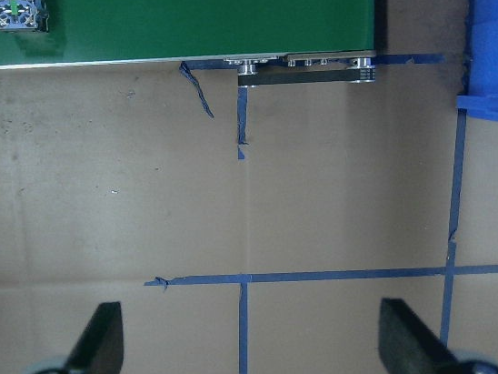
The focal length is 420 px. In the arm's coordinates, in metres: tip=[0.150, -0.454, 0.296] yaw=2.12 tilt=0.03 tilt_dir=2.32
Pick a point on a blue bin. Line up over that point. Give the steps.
Blue bin: pixel (484, 102)
Spot straight below the gripper: (222, 181)
Gap right in the picture: about 0.253 m
Gap up in the picture: about 0.078 m
Picture right, in the arm's axes = (cos(yaw), sin(yaw)) = (cos(2.12), sin(2.12)) = (-0.522, 0.853)
Picture up, in the arm's axes = (-sin(yaw), cos(yaw)) = (-0.853, -0.522)
Move = gap right * picture right + gap up * picture up = 0.253 * (-0.522, 0.853) + 0.078 * (-0.853, -0.522) = (-0.199, 0.175) m
New position = tip + move = (0.150, -0.454) + (-0.199, 0.175) = (-0.049, -0.279) m
Distance to move = sqrt((-0.199)^2 + 0.175^2) = 0.265 m
Already lined up (within 0.02 m)? 0.265 >= 0.02, so no
